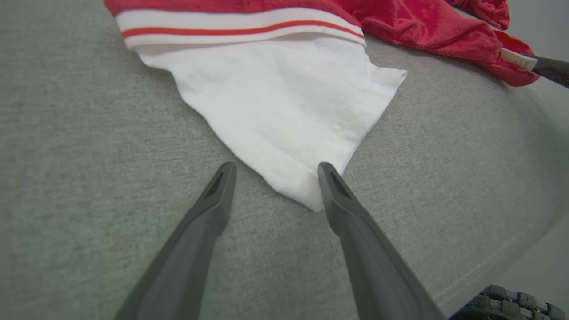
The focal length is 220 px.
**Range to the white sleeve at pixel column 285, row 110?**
Roughly 12.5 cm from the viewpoint.

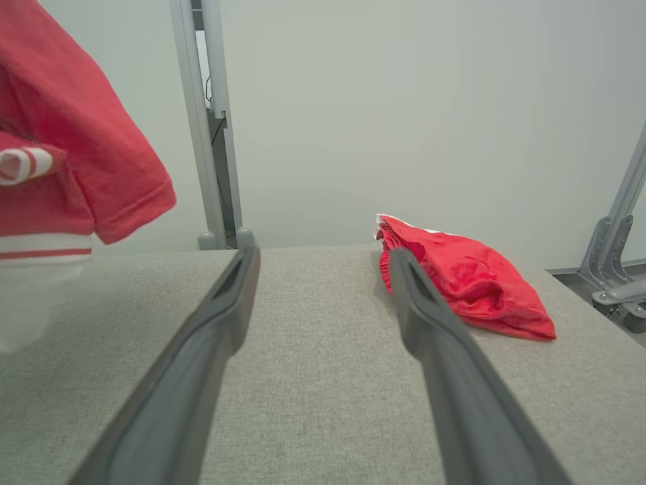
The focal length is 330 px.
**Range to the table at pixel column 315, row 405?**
Roughly 22.8 cm from the viewpoint.

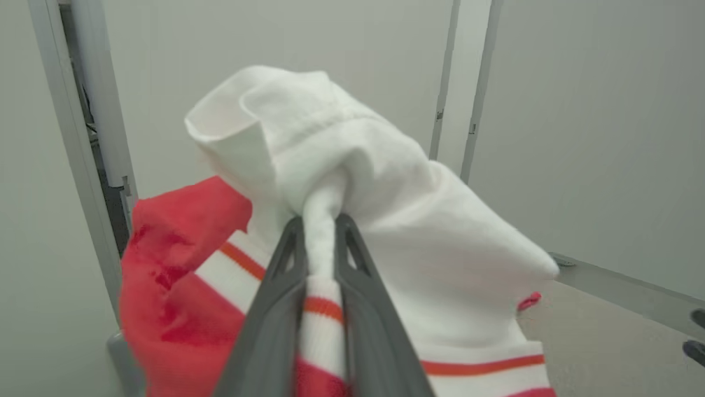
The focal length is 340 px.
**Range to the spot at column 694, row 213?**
Roughly 74.3 cm from the viewpoint.

